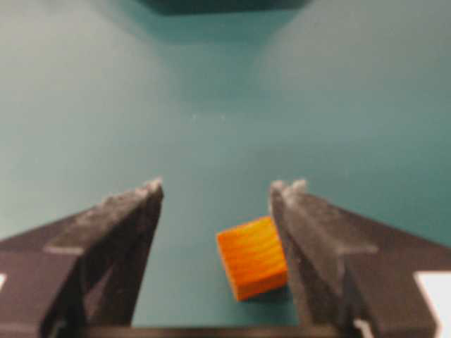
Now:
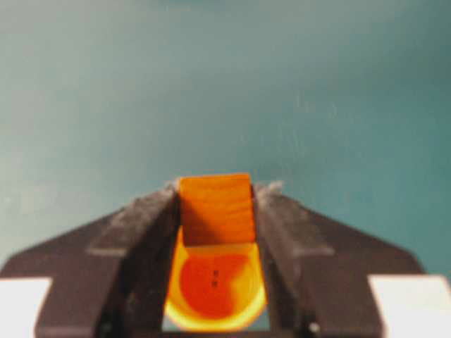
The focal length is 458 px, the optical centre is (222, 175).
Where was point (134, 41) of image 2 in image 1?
[140, 166]
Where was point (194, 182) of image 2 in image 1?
moved
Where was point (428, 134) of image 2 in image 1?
out of view
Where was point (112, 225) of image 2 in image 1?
on the gripper
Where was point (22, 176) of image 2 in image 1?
out of view
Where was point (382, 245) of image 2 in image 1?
on the gripper
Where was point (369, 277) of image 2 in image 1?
on the gripper
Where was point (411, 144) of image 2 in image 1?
out of view
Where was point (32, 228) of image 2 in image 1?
out of view
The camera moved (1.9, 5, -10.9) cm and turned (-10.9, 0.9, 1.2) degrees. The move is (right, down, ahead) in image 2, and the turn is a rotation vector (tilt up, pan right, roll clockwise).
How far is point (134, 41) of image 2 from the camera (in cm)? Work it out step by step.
In image 1: (140, 166)
Lens distortion: small
With the camera's turn undone = (140, 166) rotated by (10.9, -0.9, -1.2) degrees = (130, 79)
Parallax in y = 79 − 41 = 38 px
Pixels from centre = 79 − 175 = -96 px
Depth = (focal length × move down − pixels from centre × move ahead) / parallax = (458 × 5 − (-96) × (-10.9)) / 38 = (2290 − 1046.4) / 38 = 1243.6 / 38 = 32.7 cm
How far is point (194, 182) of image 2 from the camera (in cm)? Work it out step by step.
In image 1: it moved, so can't triangulate
Depth ≈ 15.3 cm
